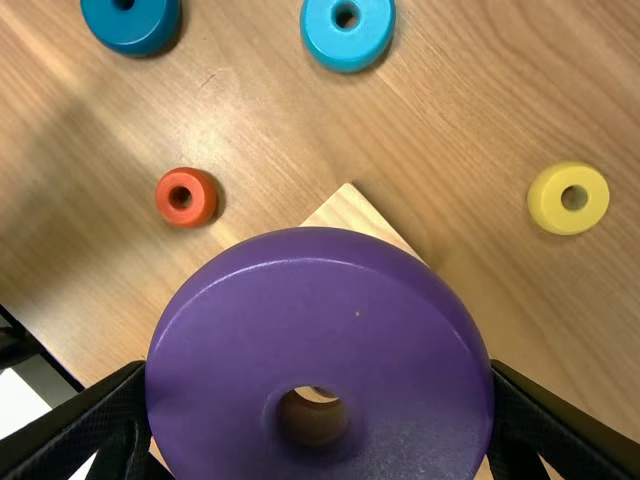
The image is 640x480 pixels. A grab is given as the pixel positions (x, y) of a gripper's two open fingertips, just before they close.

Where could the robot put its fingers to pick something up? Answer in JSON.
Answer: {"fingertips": [[187, 153], [194, 239]]}

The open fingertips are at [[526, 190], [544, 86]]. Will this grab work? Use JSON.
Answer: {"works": false, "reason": "finger_hits_object"}

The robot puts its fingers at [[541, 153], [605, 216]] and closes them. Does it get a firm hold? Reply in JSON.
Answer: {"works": true}

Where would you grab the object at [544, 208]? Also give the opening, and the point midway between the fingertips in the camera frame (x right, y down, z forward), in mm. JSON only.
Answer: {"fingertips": [[553, 247], [566, 146]], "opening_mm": 69, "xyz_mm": [169, -30, 264]}

